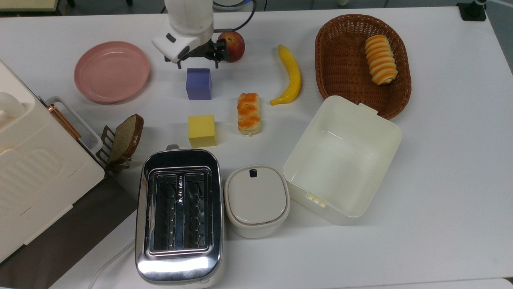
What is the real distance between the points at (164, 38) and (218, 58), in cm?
18.3
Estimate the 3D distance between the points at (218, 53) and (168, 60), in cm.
12.1
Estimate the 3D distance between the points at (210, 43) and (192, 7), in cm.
17.8
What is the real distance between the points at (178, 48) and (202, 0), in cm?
12.2
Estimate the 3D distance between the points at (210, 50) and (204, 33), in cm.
11.6
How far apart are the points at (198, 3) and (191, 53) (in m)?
0.18
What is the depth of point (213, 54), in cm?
84.4
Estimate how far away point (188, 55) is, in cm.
81.9
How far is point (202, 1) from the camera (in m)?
0.61
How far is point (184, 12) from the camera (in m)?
0.62
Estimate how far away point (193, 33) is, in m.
0.69
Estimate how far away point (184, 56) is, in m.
0.83
